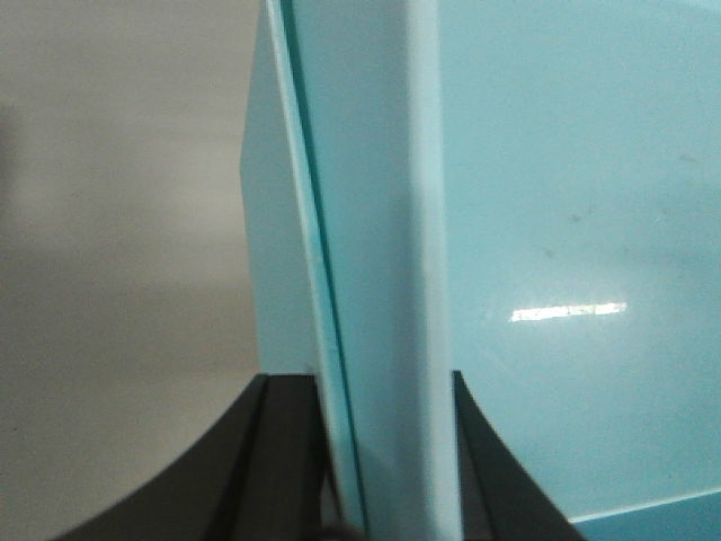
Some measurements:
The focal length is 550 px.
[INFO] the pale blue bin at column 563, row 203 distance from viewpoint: 19.9cm
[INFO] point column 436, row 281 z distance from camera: 7.2cm
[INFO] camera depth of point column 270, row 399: 9.6cm
